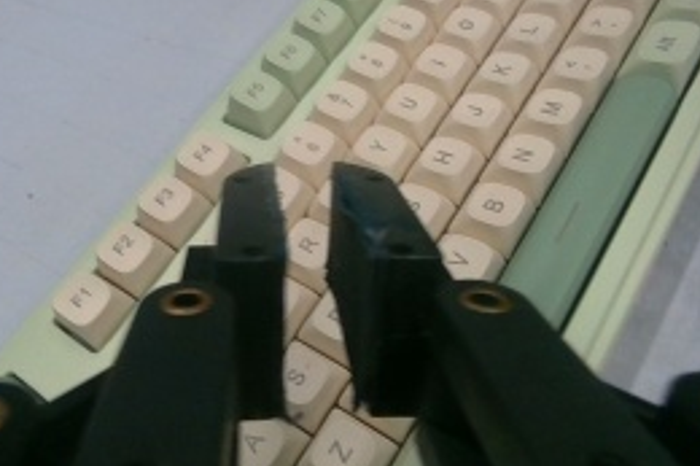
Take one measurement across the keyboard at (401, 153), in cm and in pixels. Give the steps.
Actual size ≈ 13.6 cm
Edge pixels: (264, 44), (619, 329)
Size in the image = √((619 − 264)² + (329 − 44)²) = 455 px
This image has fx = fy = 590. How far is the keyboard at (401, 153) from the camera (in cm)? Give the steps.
Depth = focal length × actual size ÷ size in the image = 590 × 13.6 ÷ 455 = 17.6 cm
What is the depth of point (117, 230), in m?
0.173
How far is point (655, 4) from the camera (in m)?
0.185
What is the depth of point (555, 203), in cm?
15.3
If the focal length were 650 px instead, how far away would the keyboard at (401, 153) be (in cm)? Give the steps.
Depth = focal length × actual size ÷ size in the image = 650 × 13.6 ÷ 455 = 19.4 cm
